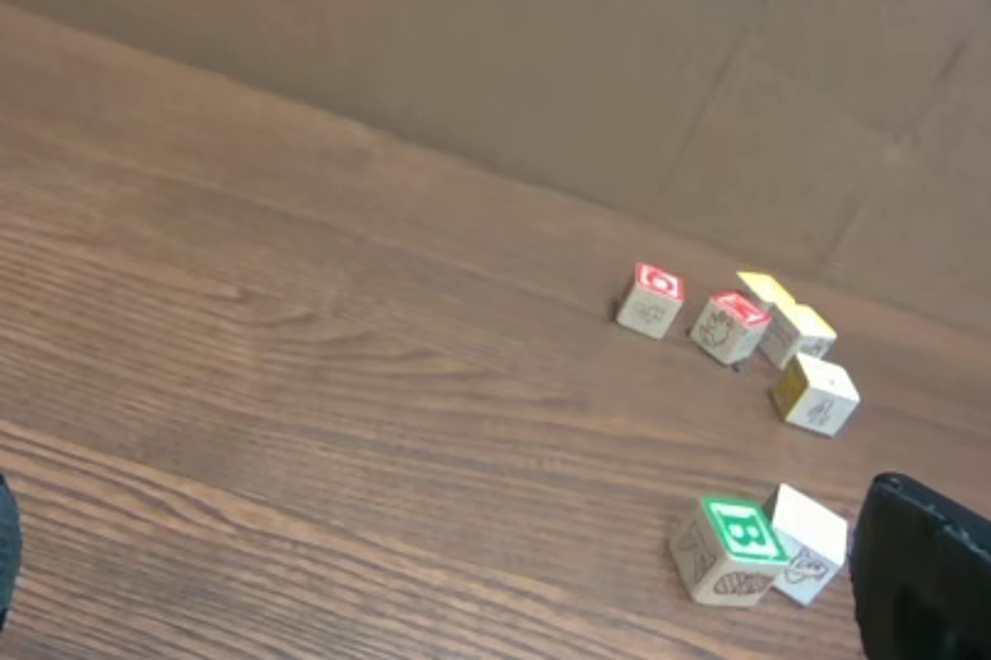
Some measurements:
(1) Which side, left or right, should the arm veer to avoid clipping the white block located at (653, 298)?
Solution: left
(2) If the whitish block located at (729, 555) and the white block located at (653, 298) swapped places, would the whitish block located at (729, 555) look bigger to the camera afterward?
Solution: no
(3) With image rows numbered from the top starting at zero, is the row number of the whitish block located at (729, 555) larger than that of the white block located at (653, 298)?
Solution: yes
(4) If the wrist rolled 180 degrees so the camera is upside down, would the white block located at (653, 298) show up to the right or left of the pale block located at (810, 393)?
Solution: right
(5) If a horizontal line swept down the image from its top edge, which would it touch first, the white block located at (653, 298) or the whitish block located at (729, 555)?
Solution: the white block
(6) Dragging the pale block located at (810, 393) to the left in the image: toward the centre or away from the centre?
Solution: toward the centre
